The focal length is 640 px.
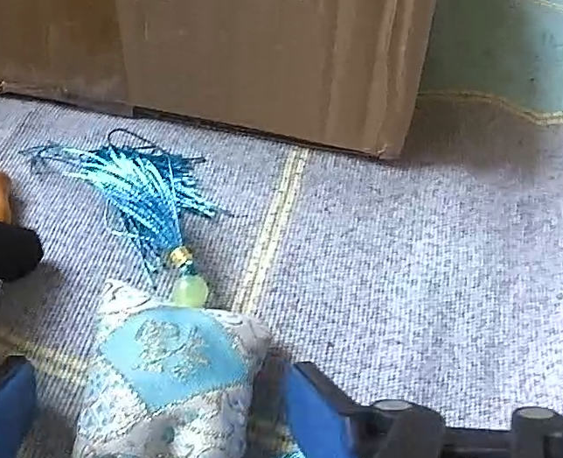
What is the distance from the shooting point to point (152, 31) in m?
0.202

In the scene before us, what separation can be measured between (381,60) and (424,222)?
54 millimetres

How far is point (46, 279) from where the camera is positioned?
18.5cm

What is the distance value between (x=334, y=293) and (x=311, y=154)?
0.057 meters

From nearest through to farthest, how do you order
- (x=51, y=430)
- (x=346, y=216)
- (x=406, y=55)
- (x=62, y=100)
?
(x=51, y=430), (x=406, y=55), (x=346, y=216), (x=62, y=100)

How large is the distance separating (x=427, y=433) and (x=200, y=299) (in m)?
0.089

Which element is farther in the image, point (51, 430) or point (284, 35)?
point (284, 35)

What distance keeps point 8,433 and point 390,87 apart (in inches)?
5.80

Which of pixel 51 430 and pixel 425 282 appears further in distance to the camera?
pixel 425 282

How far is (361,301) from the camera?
0.625 feet

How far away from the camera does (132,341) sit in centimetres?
13.2

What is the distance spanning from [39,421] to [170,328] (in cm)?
5.2

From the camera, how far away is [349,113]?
20.8cm

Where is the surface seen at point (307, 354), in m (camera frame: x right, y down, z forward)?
(0.008, 0.034, 0.177)

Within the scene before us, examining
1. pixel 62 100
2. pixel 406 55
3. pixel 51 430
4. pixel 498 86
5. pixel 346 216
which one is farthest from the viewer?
pixel 498 86

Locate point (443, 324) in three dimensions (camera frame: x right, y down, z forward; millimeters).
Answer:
(48, 27, 185)

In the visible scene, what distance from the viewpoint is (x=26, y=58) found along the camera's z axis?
0.729 feet

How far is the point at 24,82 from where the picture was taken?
0.759ft

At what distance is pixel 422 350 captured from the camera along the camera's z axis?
0.586 feet

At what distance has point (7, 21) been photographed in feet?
0.693

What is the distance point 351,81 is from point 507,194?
2.72 inches

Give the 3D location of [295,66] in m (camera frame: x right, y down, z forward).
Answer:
(0.005, -0.051, 0.201)

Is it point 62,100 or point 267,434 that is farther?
point 62,100
